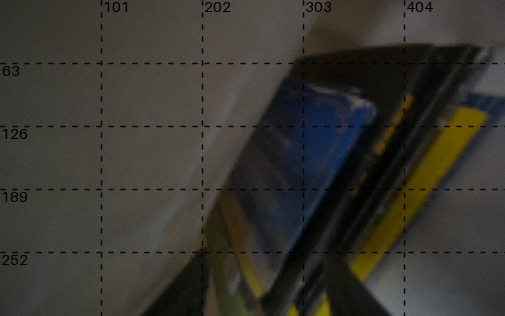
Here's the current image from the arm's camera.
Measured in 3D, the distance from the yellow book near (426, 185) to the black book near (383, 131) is 42 millimetres.
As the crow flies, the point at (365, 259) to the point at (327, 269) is 56 millimetres.
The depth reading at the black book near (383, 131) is 105 millimetres.
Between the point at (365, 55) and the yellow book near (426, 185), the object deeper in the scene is the point at (365, 55).
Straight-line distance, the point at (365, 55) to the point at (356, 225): 113 millimetres.
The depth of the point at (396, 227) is 115 millimetres.
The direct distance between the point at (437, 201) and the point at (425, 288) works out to 51 millimetres.
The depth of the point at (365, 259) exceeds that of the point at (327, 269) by 36 millimetres.
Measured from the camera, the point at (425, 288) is 107 millimetres away.
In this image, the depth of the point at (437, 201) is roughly 115 millimetres.
